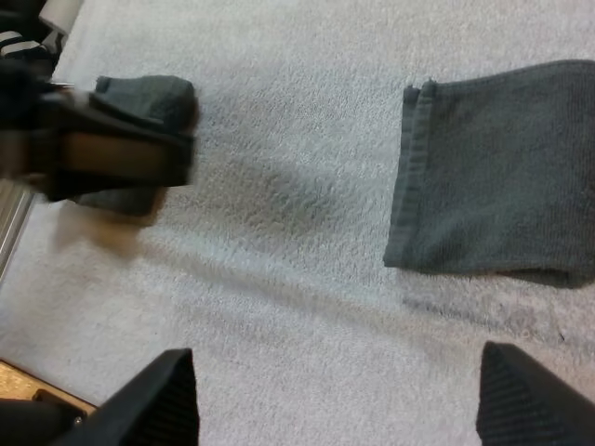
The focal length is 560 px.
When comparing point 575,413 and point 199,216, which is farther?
point 199,216

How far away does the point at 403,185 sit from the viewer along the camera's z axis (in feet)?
1.304

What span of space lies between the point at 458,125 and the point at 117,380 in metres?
0.352

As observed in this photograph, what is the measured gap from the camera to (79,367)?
0.523m

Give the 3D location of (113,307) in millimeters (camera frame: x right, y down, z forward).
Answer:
(-176, 70, 526)

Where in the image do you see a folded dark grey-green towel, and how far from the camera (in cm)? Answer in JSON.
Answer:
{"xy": [492, 186], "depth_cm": 36.6}

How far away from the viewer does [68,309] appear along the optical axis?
556mm

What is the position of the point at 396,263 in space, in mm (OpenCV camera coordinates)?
(62, 21, 379)

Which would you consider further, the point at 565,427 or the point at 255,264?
the point at 255,264

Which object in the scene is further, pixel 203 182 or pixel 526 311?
pixel 203 182

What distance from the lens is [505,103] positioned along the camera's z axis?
1.269 feet

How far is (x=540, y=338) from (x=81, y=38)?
620mm

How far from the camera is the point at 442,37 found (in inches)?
17.38

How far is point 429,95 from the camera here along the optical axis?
412 millimetres

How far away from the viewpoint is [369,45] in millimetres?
472

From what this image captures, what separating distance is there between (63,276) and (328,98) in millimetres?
322

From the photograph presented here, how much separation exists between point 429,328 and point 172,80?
359 mm

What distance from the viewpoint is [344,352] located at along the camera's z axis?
1.299 feet
